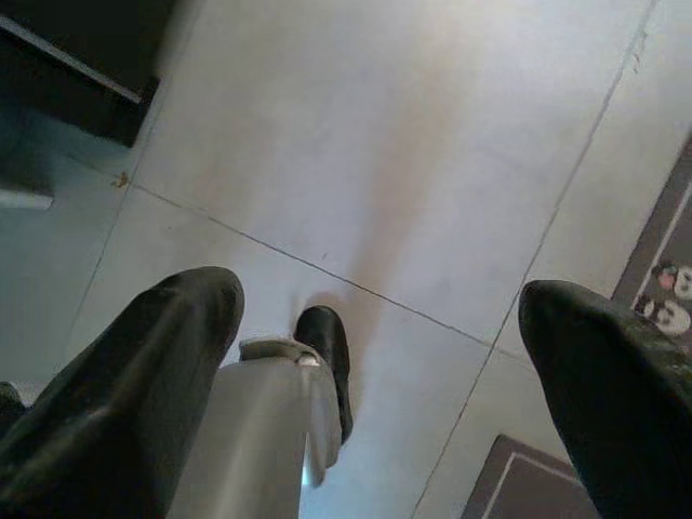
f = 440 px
**What's the distance to point [568, 263] from the camera position (cm)? Roughly is fine.**
62

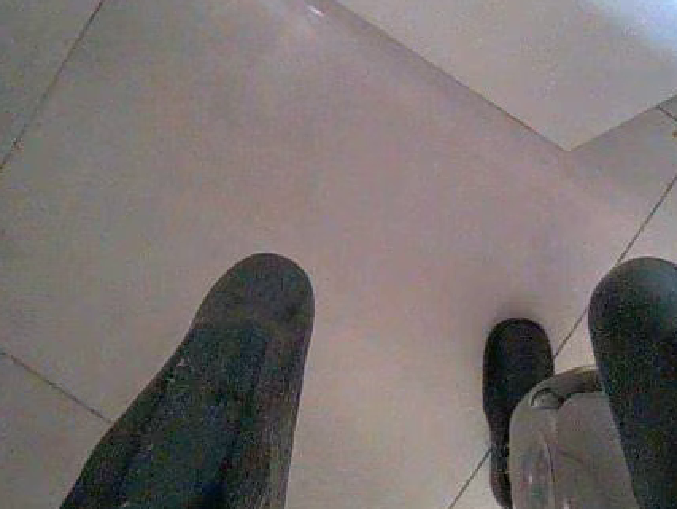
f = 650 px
**What's the distance to point [67, 104] from the camera position (cm)? Roughly is fine.**
69

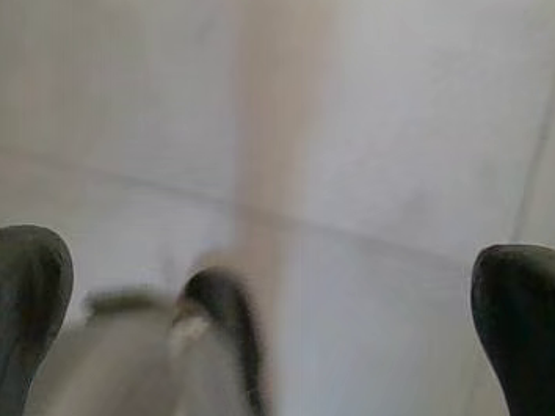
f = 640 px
**What's the distance to point [413, 91] from the camera position (cm)? Roughly is fine.**
65

